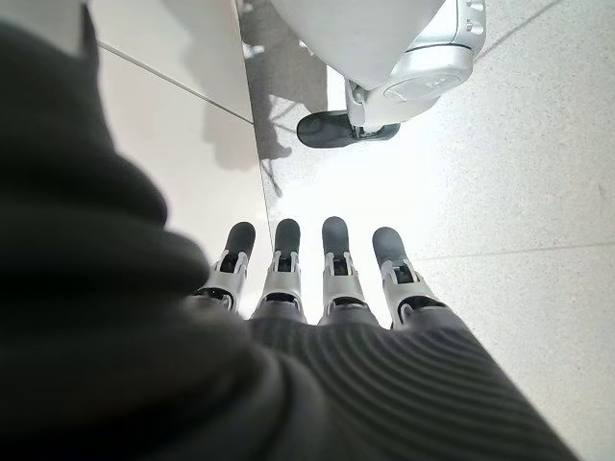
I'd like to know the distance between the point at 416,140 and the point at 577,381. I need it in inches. 22.5
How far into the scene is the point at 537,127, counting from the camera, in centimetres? 48.0
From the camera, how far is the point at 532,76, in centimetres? 46.7
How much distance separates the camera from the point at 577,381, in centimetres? 54.6
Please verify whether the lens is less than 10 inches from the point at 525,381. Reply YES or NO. NO
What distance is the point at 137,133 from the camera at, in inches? 7.6
